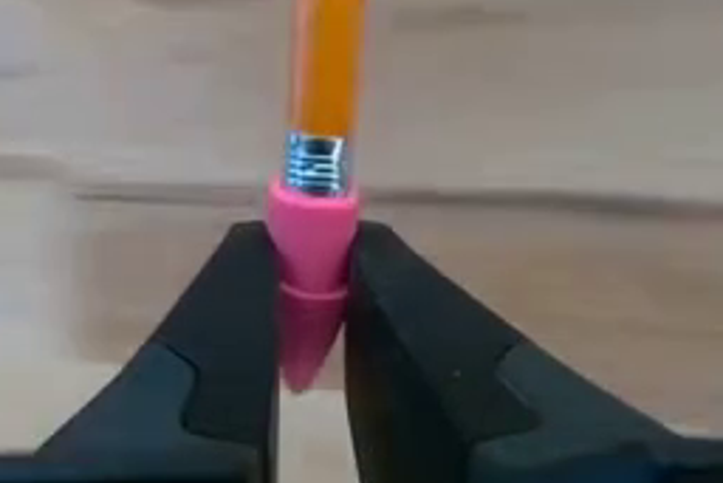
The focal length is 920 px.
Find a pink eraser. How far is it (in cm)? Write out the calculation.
Position in the image: (314, 221)
Edges: (287, 380), (315, 199)
Size in the image = √((315 - 287)² + (380 - 199)²) = 183 px
Actual size ≈ 2.1 cm
Depth = focal length · actual size / size in the image = 920 · 2.1 / 183 = 10.6 cm
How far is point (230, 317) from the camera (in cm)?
8.0
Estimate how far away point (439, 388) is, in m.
0.071
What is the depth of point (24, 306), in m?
0.194
